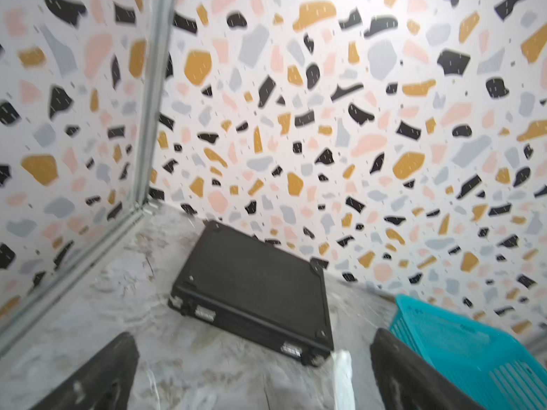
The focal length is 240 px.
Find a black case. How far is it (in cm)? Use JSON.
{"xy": [244, 286], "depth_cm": 41.7}
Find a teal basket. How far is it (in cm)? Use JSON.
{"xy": [478, 356], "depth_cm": 56.6}
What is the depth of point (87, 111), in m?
0.380
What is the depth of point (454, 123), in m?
0.463
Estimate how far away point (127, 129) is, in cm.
48.8
